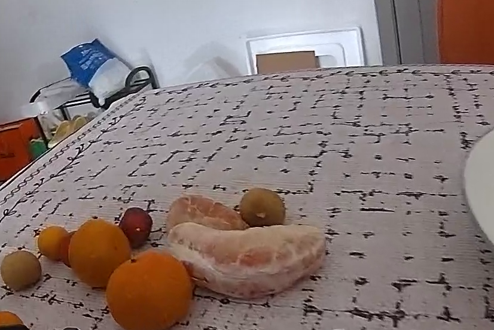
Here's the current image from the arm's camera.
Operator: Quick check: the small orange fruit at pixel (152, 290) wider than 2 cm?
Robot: Yes.
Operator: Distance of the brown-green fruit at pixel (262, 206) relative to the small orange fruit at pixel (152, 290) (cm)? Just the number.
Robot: 8.6
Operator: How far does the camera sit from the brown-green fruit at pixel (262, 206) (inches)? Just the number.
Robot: 10.1
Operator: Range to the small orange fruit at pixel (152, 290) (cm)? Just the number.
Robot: 20.9
